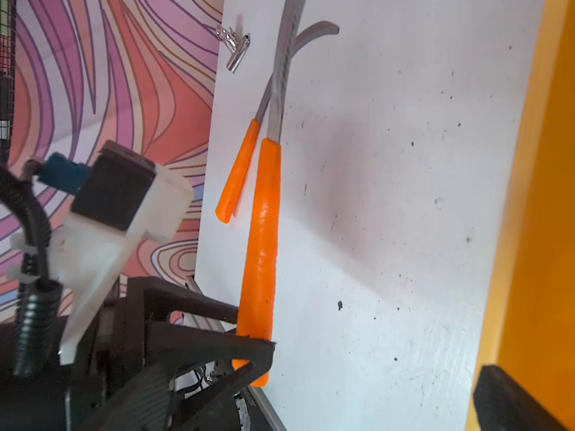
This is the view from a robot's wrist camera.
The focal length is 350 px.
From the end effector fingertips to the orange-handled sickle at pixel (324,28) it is 31.7 centimeters.
